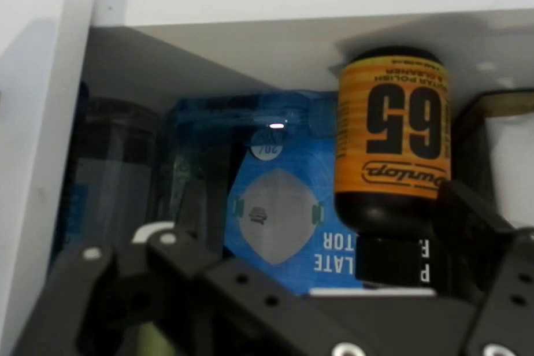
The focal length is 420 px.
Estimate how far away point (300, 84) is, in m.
0.229
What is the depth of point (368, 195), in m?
0.167
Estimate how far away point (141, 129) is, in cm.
29.8
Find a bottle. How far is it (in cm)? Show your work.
Position in the image: (393, 143)
Edge pixels: (336, 163), (450, 168)
Size in the image = sqrt((450 - 336)**2 + (168 - 163)**2) = 114 px
True size ~ 4.4 cm
Depth = focal length * true size / size in the image = 420 * 4.4 / 114 = 16.2 cm
